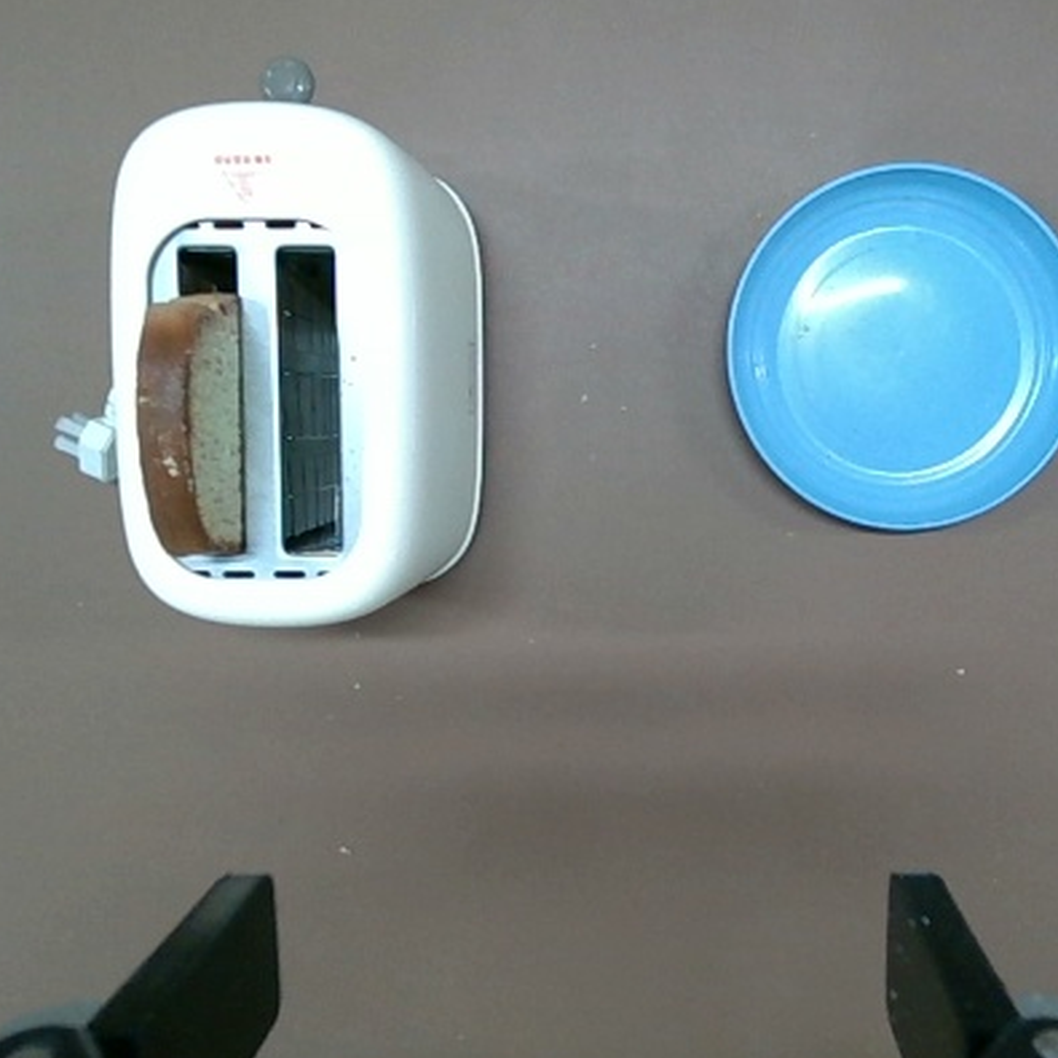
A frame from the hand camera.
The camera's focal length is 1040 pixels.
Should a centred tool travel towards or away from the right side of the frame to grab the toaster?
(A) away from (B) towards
(A)
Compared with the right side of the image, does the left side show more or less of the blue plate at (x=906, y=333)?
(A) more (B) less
(B)
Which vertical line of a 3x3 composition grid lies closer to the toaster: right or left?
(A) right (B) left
(B)
